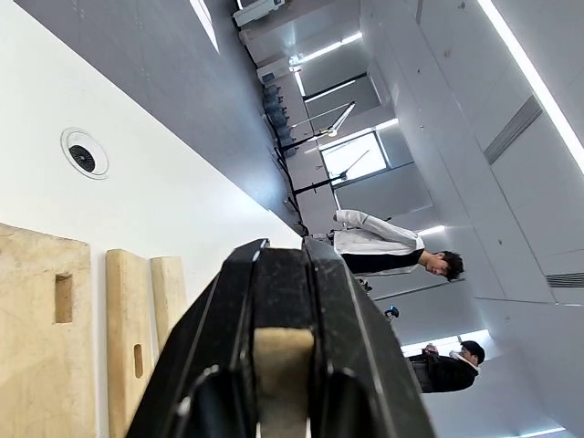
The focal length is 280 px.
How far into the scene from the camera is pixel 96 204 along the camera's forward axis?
300mm

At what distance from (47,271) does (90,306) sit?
0.043m

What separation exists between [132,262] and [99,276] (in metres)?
0.031

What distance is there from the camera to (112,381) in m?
0.240

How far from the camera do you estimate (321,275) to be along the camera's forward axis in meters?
0.069

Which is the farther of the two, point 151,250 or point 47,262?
point 151,250

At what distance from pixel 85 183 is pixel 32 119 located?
70 millimetres

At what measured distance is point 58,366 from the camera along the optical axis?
0.193m

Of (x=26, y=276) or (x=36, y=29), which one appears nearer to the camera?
(x=26, y=276)

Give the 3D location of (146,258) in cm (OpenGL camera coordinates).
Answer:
(-18.0, -3.2, -34.5)

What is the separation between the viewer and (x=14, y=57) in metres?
0.252

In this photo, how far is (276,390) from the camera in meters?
0.062

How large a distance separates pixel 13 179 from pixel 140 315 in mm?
159

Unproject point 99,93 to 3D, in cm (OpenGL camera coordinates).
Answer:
(-24.4, 17.7, -35.1)

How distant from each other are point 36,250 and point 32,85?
18.0 centimetres

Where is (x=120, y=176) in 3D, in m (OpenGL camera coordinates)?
(-0.213, 0.071, -0.348)

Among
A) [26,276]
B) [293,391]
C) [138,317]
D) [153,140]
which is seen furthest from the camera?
[153,140]

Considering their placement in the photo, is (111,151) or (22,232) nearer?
(22,232)

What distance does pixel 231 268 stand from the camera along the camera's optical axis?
72mm

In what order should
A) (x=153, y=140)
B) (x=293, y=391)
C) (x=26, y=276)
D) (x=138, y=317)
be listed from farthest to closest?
1. (x=153, y=140)
2. (x=138, y=317)
3. (x=26, y=276)
4. (x=293, y=391)

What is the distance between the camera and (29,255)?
0.651 feet

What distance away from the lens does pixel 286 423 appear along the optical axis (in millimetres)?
68

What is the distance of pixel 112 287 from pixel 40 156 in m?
0.139
